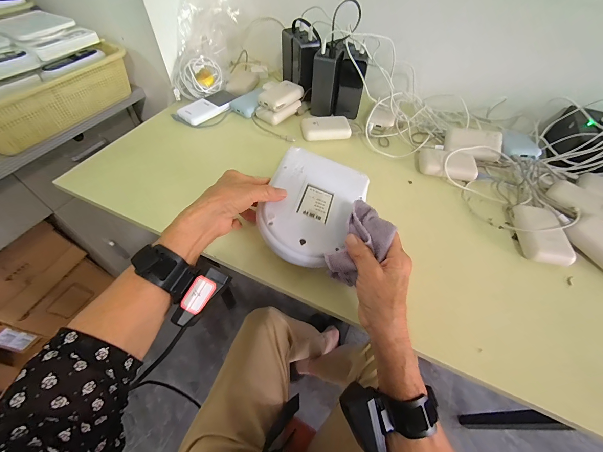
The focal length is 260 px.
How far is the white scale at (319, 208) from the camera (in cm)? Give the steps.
Opposite edges: (333, 160), (283, 259)
Real size ~ 17.2 cm
Size in pixels = sqrt((333 - 283)**2 + (259 - 160)**2) = 111 px
Distance from the camera = focal length * real size / size in pixels = 260 * 17.2 / 111 = 40.3 cm
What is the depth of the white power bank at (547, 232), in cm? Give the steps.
Opposite edges: (524, 204), (555, 265)
Real size ~ 10.6 cm
Size in pixels = sqrt((555 - 524)**2 + (265 - 204)**2) = 68 px
Distance from the camera = focal length * real size / size in pixels = 260 * 10.6 / 68 = 40.5 cm
